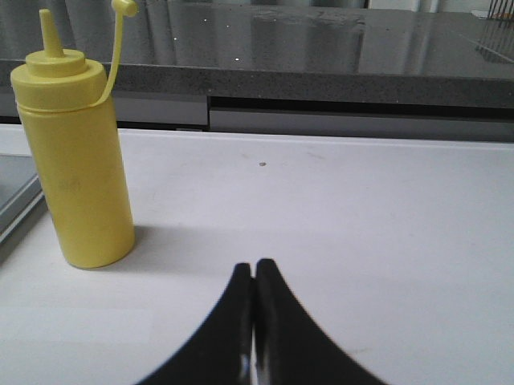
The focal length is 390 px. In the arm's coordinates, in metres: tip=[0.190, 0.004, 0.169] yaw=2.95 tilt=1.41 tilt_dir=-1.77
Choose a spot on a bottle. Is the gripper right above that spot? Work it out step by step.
Bottle: at (63, 87)
Where the gripper would land: below the image
Gap right in the image ≈ -0.126 m
Gap up in the image ≈ 0.167 m
Image right, in the arm's axes = (cos(yaw), sin(yaw)) = (cos(2.95), sin(2.95)) = (-0.982, 0.190)
Image up, in the arm's axes = (-sin(yaw), cos(yaw)) = (-0.190, -0.982)
Move = gap right · image right + gap up · image up = -0.126 · (-0.982, 0.190) + 0.167 · (-0.190, -0.982) = (0.092, -0.188) m
Goal = tip + move = (0.190, 0.004) + (0.092, -0.188) = (0.282, -0.184) m
Length of the move = √(0.092² + (-0.188)²) = 0.209 m
Lined up (within 0.02 m)? 0.209 ≥ 0.02, so no
